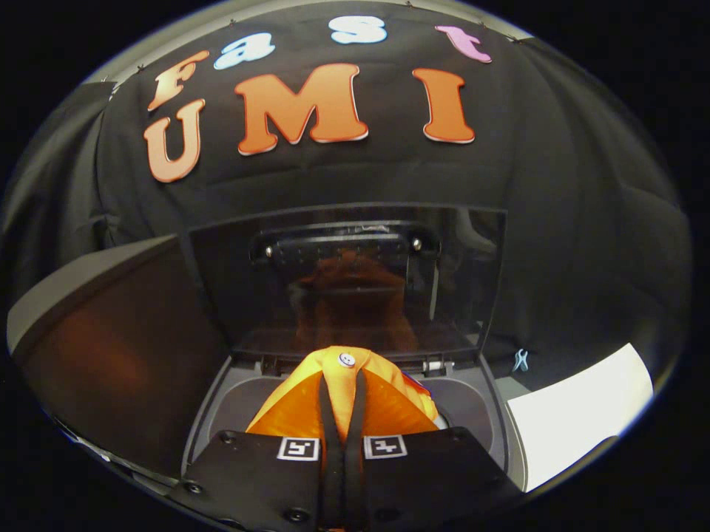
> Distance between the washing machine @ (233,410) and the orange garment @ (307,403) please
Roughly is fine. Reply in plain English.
About 27 cm.
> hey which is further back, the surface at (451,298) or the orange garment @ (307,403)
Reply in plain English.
The more distant is the surface at (451,298).
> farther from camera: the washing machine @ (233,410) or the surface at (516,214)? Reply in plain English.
The surface at (516,214), it's more distant.
